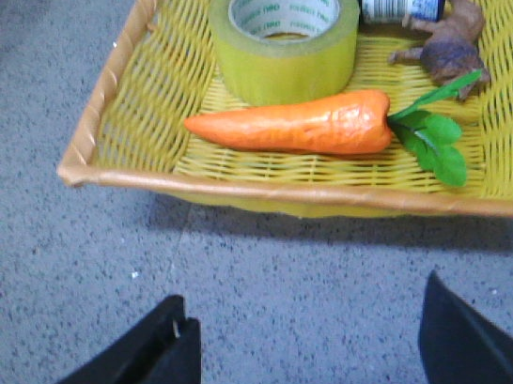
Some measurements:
Cutting away the image from the top down, is the tape gone before the orange carrot?
yes
Would taping a card over the left half of the image leave the orange carrot mostly uncovered?
yes
Which side of the image is free of the yellow basket @ (160, 78), right or left?
right
